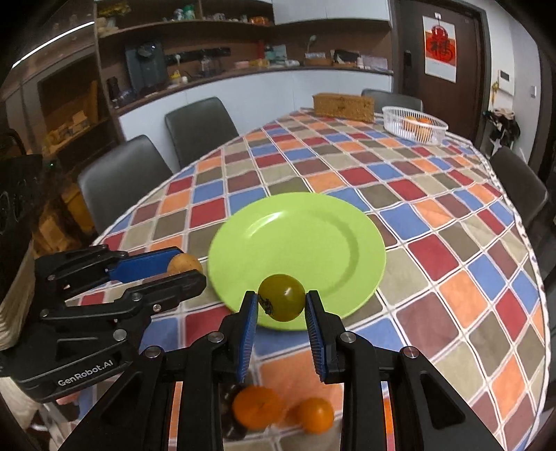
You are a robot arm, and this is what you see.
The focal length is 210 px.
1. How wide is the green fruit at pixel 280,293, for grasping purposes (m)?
0.028
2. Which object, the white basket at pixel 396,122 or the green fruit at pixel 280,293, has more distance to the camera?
white basket
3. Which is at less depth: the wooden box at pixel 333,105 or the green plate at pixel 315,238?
green plate
